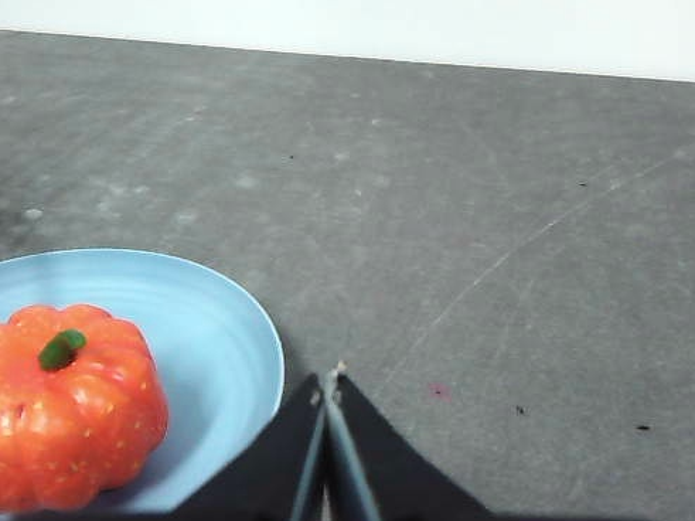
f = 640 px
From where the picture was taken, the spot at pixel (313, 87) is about 0.66 m away.
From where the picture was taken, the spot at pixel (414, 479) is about 0.09 m away.
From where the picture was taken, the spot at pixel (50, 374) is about 0.22 m away.
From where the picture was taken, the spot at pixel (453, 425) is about 0.29 m away.
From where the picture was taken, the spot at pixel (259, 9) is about 0.74 m away.
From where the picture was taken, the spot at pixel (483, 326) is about 0.34 m away.
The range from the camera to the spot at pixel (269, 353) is 0.29 m.
